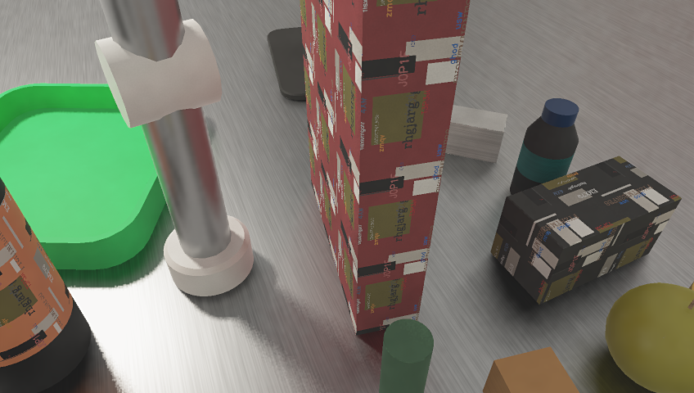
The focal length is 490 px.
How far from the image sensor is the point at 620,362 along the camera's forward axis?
0.349 meters

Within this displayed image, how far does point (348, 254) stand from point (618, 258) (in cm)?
24.5

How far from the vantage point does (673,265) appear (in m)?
0.449

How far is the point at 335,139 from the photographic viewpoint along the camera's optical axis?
0.346 metres

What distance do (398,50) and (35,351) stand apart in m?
0.313

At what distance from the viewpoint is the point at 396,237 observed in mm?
329

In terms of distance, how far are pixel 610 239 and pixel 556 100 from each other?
0.463 feet

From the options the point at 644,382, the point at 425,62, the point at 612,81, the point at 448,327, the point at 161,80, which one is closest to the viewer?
the point at 425,62

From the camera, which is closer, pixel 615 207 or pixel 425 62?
pixel 425 62

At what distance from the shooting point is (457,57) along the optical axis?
0.249 meters

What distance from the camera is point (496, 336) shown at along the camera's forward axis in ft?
1.295

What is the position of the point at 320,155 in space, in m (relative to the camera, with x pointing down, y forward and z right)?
(-0.036, 0.431, -0.023)

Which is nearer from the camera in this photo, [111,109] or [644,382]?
[644,382]

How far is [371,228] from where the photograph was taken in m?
0.317

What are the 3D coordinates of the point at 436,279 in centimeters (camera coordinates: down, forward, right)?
(7.4, 43.8, 7.9)

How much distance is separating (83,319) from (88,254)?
0.069 metres

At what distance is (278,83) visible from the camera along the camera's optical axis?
0.689 metres
